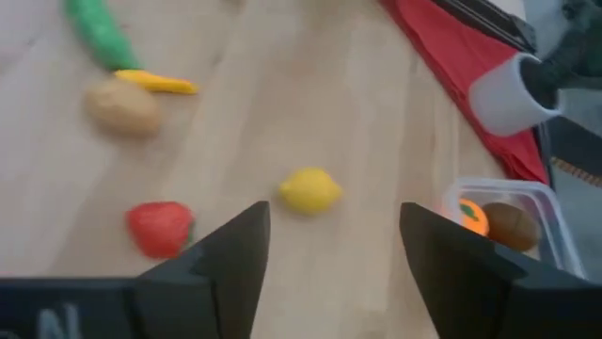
Distance from the claw tips to the red strawberry seen at (160, 220) is estimated at 5.9 inches.
Expressed in the hand's own frame, the displacement to the tan potato seen at (122, 106) is 5.7 inches to the left, 0.7 inches up and 5.4 inches forward.
Along where the gripper points, the separation between its tips and the yellow lemon seen at (310, 191) is 5.9 inches.
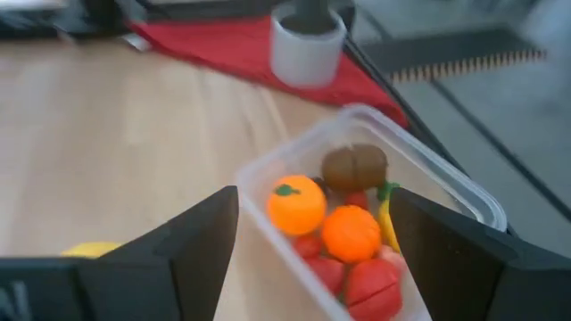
Distance from the claw tips to the red strawberry seen at (326, 267) is estimated at 5.7 inches.
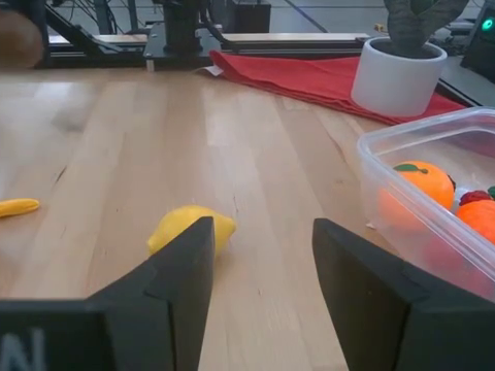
Distance from the claw tips to the yellow lemon seen at (183, 216) is estimated at 5.1 inches.
